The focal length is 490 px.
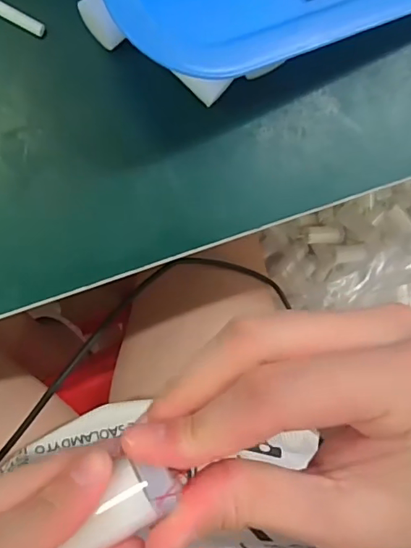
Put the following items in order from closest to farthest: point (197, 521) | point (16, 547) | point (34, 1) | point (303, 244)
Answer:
point (16, 547) → point (197, 521) → point (34, 1) → point (303, 244)

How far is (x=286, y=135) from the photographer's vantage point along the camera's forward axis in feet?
0.771

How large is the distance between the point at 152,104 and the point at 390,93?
0.112 m

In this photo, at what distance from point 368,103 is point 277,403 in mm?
170

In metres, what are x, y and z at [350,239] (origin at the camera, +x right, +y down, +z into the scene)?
(0.173, -0.041, 0.609)

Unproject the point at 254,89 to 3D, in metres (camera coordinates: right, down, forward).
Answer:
(0.022, -0.083, 0.229)

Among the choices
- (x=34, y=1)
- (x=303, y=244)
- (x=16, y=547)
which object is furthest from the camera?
(x=303, y=244)

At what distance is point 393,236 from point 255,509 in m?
0.551

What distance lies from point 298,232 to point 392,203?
11.7 cm

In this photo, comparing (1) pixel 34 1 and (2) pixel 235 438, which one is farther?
(1) pixel 34 1

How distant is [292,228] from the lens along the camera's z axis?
607 millimetres

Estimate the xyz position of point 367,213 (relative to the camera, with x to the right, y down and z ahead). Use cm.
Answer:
(19.0, -7.0, 60.0)

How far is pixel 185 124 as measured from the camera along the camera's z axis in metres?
0.229

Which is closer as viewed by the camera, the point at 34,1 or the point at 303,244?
the point at 34,1

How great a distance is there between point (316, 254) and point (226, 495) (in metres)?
0.522

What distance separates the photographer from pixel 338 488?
0.444ft

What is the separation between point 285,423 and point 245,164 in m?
0.141

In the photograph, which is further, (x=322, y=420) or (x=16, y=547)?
(x=322, y=420)

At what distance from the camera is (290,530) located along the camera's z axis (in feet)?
0.444

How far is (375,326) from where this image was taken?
142 millimetres

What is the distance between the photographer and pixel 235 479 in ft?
0.438

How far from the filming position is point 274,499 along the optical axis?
0.135 metres

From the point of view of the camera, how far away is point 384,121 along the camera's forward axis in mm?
239
